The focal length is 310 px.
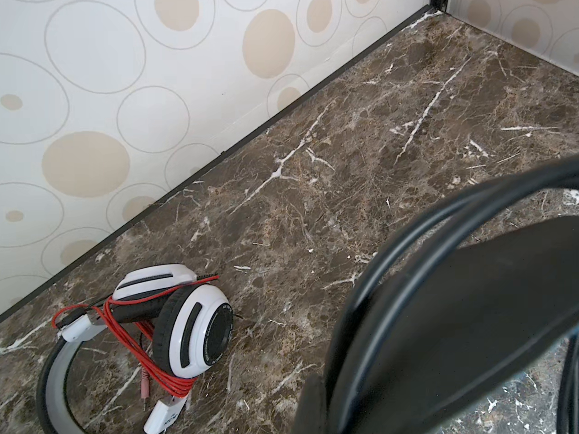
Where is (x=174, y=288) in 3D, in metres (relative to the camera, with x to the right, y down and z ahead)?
(-0.130, 0.078, 0.382)

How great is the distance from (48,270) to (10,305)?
7.4 centimetres

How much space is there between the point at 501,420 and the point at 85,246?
0.65 meters

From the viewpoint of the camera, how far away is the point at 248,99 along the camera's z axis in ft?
1.90

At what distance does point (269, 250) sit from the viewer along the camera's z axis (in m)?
0.47

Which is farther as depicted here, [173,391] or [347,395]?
[173,391]

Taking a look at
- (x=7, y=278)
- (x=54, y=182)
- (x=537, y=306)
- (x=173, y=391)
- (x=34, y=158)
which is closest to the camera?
(x=537, y=306)

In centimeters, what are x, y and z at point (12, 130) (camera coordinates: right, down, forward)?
(-33.1, -9.9, 42.9)

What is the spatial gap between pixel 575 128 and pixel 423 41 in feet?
1.04

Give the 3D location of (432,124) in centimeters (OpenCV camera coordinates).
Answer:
(24.6, -14.8, 49.4)

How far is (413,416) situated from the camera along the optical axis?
0.191ft

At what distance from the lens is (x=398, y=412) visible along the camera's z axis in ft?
0.20

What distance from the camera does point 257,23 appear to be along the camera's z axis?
1.662 ft

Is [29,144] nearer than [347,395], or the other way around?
[347,395]

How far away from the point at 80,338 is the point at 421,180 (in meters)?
0.49

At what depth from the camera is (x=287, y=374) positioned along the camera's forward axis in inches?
15.09

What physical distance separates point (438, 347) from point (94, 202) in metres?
0.58

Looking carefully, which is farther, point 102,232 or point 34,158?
point 102,232

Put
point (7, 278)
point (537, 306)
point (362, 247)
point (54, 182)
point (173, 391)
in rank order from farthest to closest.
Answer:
point (7, 278)
point (54, 182)
point (362, 247)
point (173, 391)
point (537, 306)

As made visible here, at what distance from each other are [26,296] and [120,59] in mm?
393

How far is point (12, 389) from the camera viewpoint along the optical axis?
47.6 centimetres

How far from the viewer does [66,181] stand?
0.50 meters

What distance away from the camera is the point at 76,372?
46.2 centimetres
